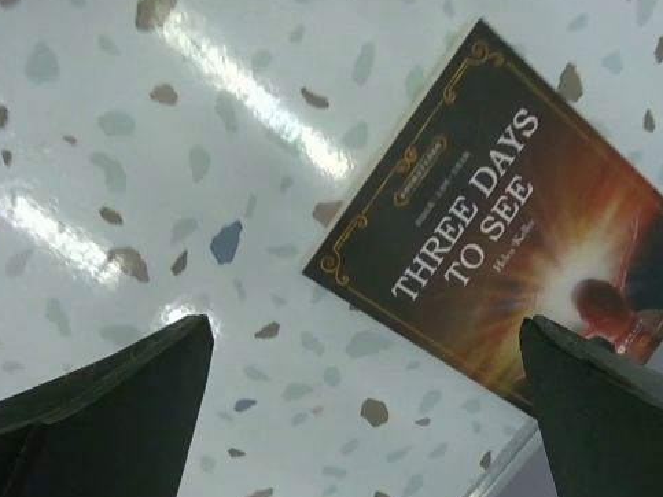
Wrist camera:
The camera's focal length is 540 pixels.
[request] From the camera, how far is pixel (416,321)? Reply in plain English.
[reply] 27.8 cm from the camera.
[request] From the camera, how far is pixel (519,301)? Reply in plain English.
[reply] 28.7 cm from the camera.
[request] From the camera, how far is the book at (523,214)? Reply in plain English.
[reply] 27.6 cm from the camera.
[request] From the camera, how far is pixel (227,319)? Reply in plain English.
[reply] 26.6 cm from the camera.
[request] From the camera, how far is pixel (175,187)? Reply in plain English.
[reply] 24.7 cm from the camera.
